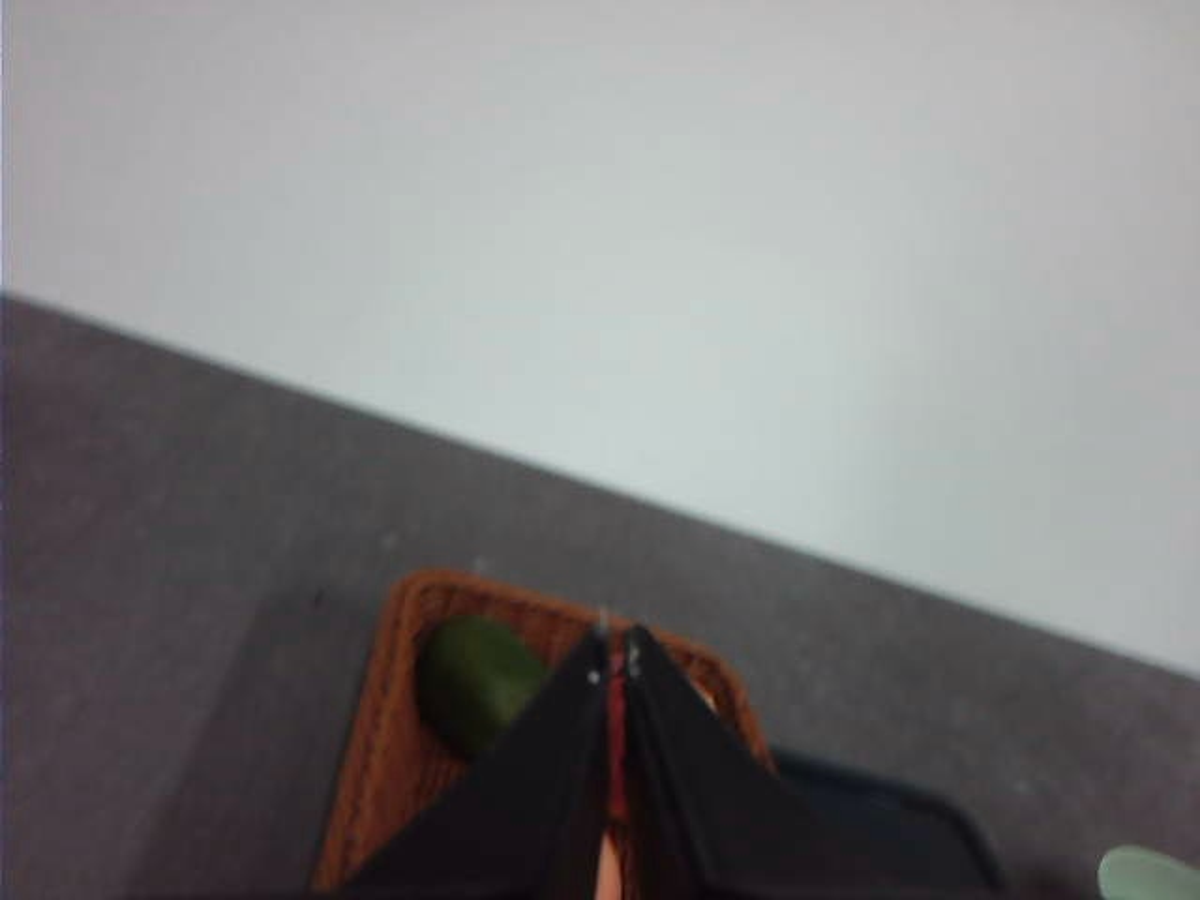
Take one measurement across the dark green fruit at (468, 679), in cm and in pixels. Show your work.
Actual span ≈ 5.8 cm
Endpoints: (425, 722), (514, 634)
Span in pixels = √((514 - 425)² + (722 - 634)²) = 125 px
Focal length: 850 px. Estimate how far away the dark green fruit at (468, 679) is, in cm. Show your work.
Distance from the camera = focal length × actual span / span in pixels = 850 × 5.8 / 125 = 39.4 cm
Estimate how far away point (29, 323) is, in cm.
64.5
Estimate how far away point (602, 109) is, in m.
0.668
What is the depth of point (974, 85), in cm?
69.3
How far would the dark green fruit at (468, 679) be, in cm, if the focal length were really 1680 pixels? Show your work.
Distance from the camera = focal length × actual span / span in pixels = 1680 × 5.8 / 125 = 78.0 cm
